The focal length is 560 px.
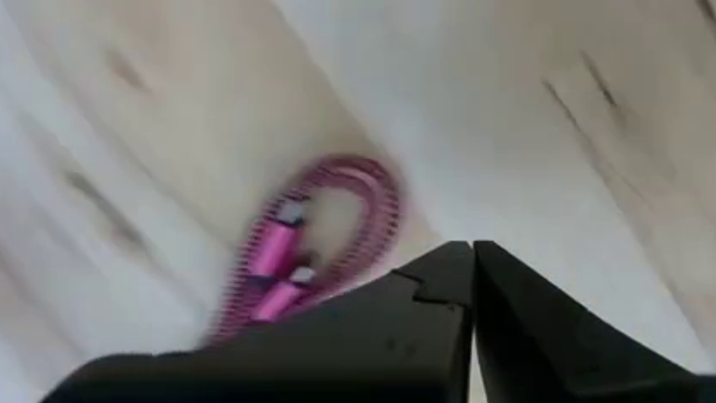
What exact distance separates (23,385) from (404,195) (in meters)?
0.161

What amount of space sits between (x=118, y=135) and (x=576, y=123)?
12.3 cm

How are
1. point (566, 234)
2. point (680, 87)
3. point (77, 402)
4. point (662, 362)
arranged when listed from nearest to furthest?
point (77, 402), point (662, 362), point (680, 87), point (566, 234)

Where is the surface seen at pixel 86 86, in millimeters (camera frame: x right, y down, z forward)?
(-73, -32, 157)

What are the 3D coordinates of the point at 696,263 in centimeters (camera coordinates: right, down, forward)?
(8.6, 1.6, 13.2)

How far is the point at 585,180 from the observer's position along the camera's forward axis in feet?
0.432

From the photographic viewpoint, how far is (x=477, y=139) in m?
0.135

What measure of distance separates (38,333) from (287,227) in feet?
0.342

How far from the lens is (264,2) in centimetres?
13.5

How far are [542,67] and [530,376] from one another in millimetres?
81

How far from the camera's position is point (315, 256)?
0.525ft

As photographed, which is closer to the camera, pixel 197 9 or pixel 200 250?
pixel 197 9

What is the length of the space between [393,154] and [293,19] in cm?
4.2

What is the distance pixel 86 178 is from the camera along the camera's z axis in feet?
0.557

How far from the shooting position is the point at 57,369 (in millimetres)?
205

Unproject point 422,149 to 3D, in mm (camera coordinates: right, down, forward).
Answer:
(17, -13, 140)

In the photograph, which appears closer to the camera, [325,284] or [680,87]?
[680,87]

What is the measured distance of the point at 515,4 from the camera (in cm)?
12.0

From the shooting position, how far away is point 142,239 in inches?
6.82

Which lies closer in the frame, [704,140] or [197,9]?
[704,140]

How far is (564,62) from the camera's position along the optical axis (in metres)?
0.122

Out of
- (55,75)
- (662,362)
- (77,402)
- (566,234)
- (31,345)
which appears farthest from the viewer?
(31,345)

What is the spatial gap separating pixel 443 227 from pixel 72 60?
11.0 cm
